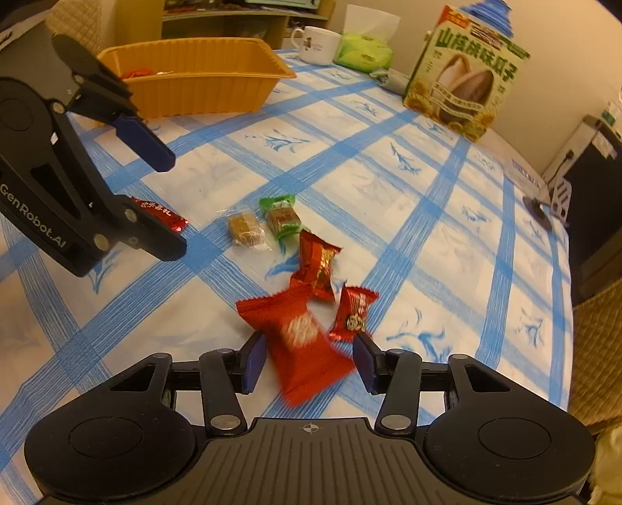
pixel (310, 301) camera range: 19.8 cm
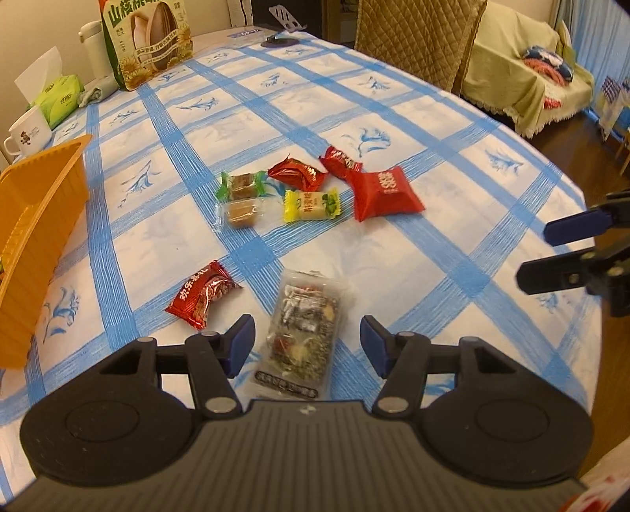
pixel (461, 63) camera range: 64.1 cm
